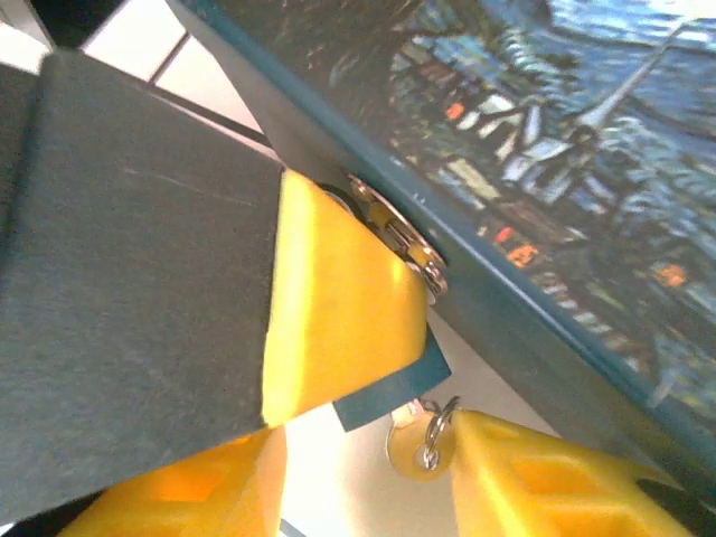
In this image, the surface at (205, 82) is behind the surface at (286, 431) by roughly 0.046 m.
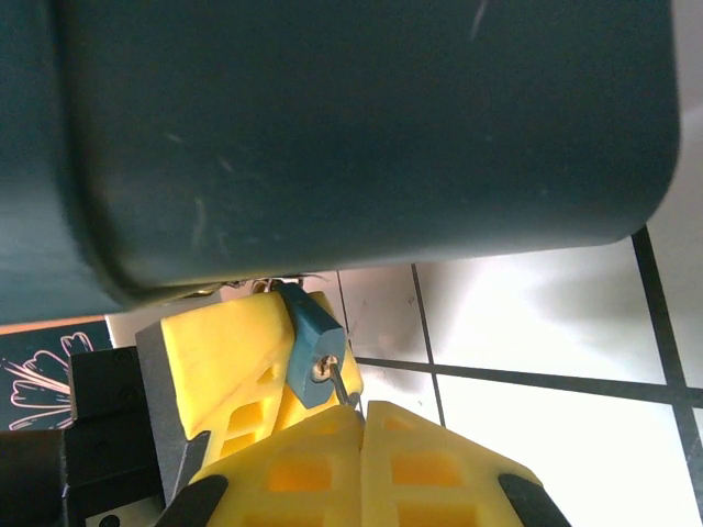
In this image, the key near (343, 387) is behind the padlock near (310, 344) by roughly 0.021 m.
